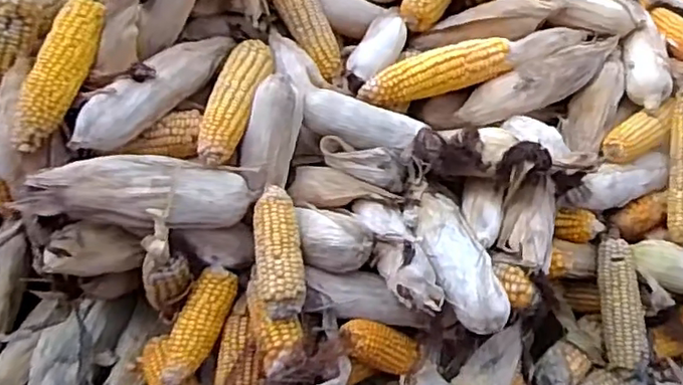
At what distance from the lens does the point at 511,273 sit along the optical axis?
644 mm

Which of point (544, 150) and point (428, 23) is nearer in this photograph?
point (544, 150)

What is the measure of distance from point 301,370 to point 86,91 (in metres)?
0.36

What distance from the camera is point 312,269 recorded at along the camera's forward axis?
64.8 cm

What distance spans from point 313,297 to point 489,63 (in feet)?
1.12

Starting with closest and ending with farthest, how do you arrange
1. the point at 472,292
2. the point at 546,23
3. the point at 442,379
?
the point at 472,292 → the point at 442,379 → the point at 546,23

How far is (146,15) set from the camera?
2.264ft

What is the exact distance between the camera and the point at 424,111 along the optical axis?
2.512ft

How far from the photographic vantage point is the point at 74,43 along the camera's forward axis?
664 mm

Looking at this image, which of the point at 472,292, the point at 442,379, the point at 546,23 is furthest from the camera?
the point at 546,23

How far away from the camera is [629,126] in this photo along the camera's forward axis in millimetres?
741

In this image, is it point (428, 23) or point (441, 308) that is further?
point (428, 23)

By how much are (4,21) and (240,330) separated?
1.298 ft

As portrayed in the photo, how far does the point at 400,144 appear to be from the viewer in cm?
67.3

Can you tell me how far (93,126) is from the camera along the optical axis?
64.3cm

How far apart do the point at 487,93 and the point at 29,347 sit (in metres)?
0.61

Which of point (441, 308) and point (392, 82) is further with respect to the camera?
point (392, 82)

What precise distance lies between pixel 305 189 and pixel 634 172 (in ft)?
1.33

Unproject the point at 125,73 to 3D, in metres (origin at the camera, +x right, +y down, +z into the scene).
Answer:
(-0.220, -0.123, 0.668)

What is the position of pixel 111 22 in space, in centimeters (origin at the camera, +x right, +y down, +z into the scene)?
(-23.6, -17.7, 67.2)

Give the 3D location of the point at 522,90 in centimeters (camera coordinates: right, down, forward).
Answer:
(21.9, -12.2, 72.8)

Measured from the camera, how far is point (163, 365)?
635 mm

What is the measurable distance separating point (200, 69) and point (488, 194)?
0.35m
